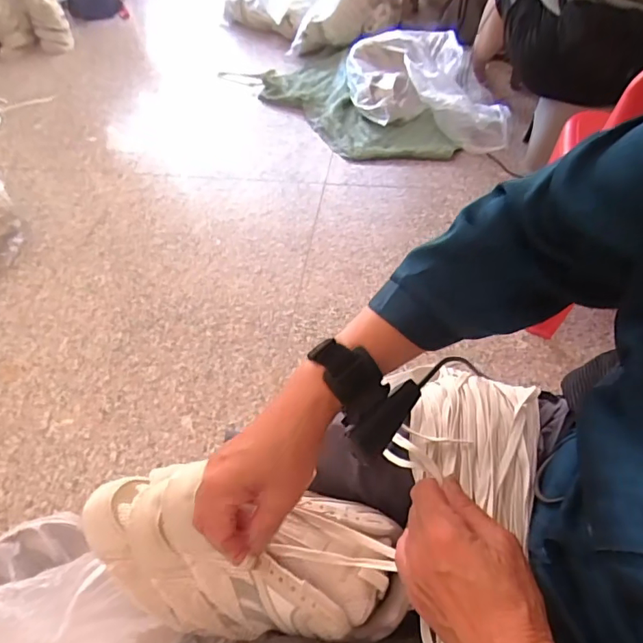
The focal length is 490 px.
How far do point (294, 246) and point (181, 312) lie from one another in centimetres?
33.2

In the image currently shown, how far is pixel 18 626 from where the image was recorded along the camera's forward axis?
0.496 meters

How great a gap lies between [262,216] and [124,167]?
0.535 meters

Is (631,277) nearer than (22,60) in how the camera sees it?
Yes

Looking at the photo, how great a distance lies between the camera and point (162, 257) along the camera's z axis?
1.337m

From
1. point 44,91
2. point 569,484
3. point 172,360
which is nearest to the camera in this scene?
point 569,484

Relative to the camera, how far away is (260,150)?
5.457ft

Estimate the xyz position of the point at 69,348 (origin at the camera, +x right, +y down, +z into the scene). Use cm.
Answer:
(-55.3, 6.2, 115.2)

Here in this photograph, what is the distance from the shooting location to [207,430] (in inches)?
38.92

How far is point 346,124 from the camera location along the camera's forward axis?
5.552 feet

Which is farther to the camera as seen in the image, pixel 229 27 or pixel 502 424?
pixel 229 27

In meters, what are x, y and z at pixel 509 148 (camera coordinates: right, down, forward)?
(0.583, -0.537, 1.503)

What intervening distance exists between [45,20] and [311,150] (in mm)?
1498

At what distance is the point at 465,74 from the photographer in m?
1.605

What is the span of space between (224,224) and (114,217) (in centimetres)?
31.5

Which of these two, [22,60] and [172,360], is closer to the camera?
[172,360]

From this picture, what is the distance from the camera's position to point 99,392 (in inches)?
41.81

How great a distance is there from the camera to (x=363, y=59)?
5.648ft

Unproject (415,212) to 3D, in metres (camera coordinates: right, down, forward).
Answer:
(0.266, -0.305, 1.380)

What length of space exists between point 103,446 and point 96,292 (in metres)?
0.443

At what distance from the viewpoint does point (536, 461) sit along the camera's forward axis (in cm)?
41.9

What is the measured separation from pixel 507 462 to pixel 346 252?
930 millimetres

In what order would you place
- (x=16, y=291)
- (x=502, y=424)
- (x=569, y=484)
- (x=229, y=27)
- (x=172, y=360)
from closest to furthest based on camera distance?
(x=569, y=484) < (x=502, y=424) < (x=172, y=360) < (x=16, y=291) < (x=229, y=27)
